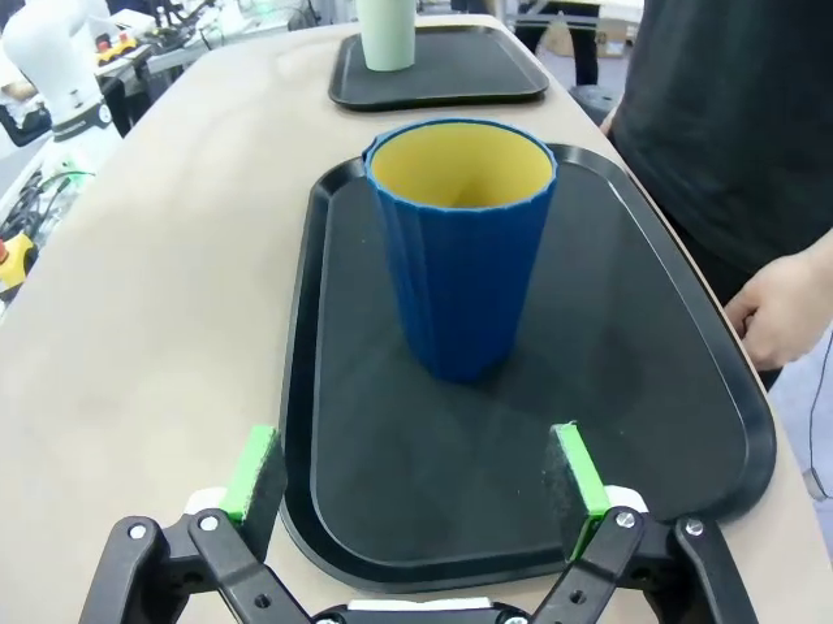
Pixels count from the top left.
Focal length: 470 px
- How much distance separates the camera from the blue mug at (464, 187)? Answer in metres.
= 0.243
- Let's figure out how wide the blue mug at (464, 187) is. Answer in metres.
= 0.074
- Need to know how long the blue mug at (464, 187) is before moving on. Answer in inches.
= 5.2
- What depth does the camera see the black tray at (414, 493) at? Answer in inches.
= 8.5
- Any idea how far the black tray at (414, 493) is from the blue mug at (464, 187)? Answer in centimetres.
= 15.8
